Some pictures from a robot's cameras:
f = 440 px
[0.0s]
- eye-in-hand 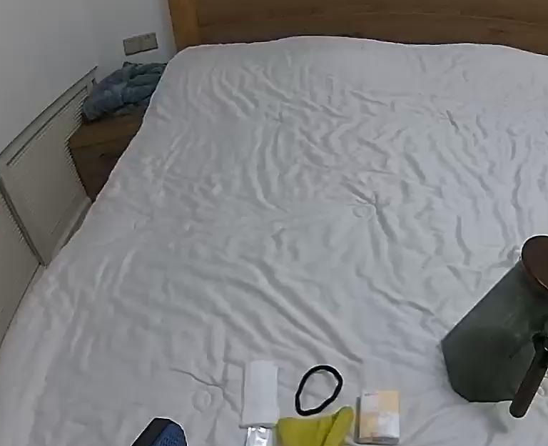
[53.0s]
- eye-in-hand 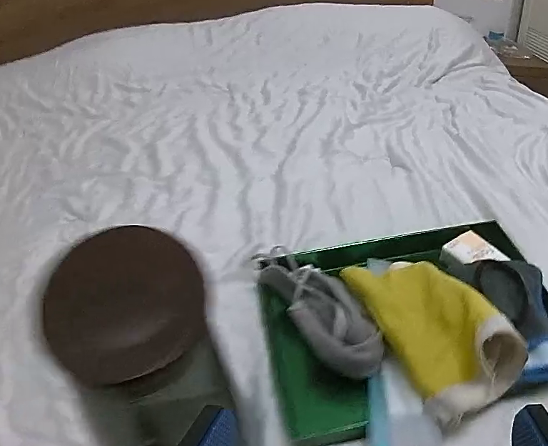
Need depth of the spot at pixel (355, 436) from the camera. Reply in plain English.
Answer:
Relative to the camera, the spot at pixel (355, 436) sits at a depth of 0.329 m.
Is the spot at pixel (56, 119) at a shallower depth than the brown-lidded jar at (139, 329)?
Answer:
no
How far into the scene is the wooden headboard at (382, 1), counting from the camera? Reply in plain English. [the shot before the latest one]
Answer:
Seen from the camera, the wooden headboard at (382, 1) lies at a depth of 1.536 m.
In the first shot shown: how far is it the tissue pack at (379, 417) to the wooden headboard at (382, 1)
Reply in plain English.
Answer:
The wooden headboard at (382, 1) lies at a distance from the tissue pack at (379, 417) of about 1.560 m.
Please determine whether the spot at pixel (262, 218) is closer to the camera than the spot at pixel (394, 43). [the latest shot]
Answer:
yes
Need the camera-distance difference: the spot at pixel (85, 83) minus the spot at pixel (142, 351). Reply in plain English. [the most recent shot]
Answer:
The spot at pixel (85, 83) sits deeper in the scene than the spot at pixel (142, 351), by 0.848 m.
